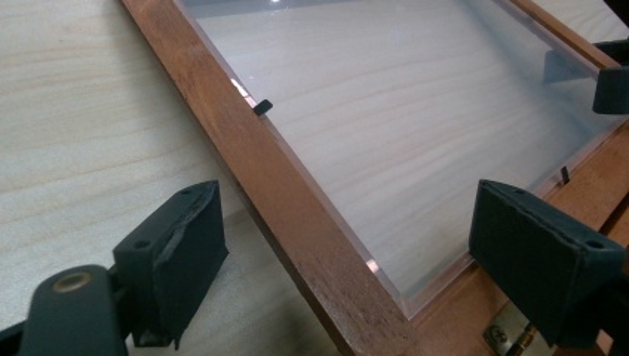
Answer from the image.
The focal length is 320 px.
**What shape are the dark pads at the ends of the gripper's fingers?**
Rectangular blocks

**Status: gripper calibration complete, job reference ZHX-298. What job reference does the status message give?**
The job reference is ZHX-298.

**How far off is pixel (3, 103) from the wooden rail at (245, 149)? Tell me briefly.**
I get 9.3 cm.

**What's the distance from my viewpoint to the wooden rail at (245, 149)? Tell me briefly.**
About 8.6 cm from the camera.

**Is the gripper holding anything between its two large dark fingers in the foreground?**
It does not appear to be holding anything, though a wooden frame lies between its fingers.

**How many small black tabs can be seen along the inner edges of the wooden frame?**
Two small black tabs can be seen.

